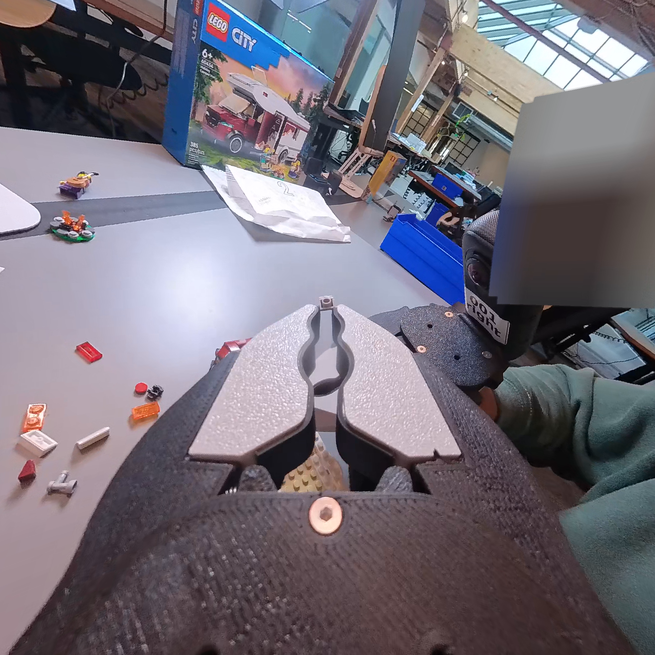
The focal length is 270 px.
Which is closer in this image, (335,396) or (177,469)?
(177,469)

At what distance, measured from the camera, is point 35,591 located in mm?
130

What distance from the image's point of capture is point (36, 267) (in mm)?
235

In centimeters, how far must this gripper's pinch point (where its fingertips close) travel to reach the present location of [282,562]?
11.1

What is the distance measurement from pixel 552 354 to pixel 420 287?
315.0cm

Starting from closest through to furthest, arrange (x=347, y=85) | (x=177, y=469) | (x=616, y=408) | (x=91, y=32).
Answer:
(x=177, y=469) → (x=616, y=408) → (x=91, y=32) → (x=347, y=85)

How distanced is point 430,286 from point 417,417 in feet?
2.408

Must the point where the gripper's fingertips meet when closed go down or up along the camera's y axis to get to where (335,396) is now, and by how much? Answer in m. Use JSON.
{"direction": "down", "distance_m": 0.057}

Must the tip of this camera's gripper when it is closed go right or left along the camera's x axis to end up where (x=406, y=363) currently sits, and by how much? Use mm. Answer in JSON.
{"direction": "right", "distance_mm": 27}

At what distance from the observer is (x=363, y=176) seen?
1.530 m

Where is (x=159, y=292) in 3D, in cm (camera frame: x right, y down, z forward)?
(-17.1, -3.6, 28.0)

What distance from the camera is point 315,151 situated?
3.871m

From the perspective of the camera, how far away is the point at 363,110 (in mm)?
4395

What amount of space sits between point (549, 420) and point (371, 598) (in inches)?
14.31

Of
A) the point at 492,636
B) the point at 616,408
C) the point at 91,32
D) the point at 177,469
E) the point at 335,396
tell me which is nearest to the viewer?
the point at 492,636

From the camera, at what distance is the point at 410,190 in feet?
9.655

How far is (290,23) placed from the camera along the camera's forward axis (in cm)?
403.3

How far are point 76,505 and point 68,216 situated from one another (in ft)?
0.862

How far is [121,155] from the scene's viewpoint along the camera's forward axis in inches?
16.33

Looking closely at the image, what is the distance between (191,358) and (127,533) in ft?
0.707

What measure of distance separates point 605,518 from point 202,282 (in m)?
0.442

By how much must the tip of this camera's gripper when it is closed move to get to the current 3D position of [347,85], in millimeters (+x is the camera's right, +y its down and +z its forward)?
(364, -4327, 4779)

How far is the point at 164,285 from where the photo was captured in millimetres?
289

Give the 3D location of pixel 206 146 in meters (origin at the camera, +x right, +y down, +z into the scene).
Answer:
(-0.214, -0.320, 0.485)

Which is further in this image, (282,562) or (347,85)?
(347,85)

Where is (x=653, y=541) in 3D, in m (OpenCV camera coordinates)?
(0.241, 0.158, 0.203)
